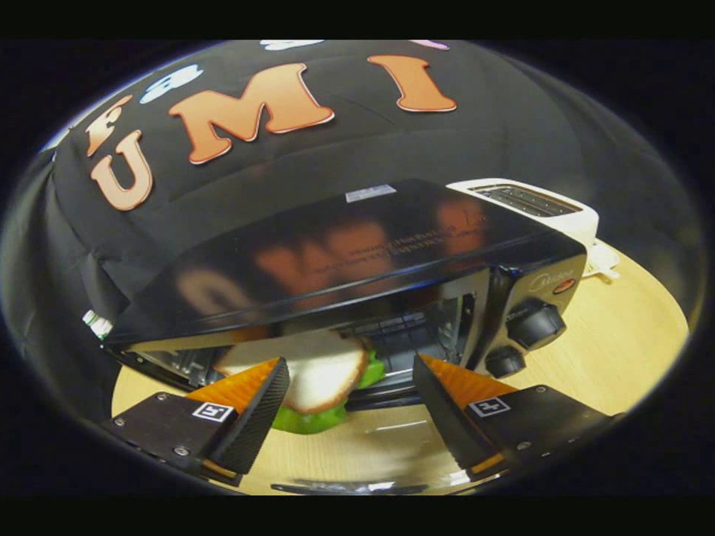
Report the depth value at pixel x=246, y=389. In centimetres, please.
9.7 cm.
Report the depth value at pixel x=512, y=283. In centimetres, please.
8.4 cm.
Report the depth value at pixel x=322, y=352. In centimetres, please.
19.0 cm.
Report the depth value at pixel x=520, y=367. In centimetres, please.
13.3 cm.
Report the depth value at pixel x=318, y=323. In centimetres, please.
10.6 cm.
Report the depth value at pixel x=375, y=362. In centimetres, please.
17.9 cm.
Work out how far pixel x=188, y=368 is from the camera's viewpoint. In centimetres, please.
19.3 cm.
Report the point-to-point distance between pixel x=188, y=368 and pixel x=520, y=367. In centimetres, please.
30.8 cm.
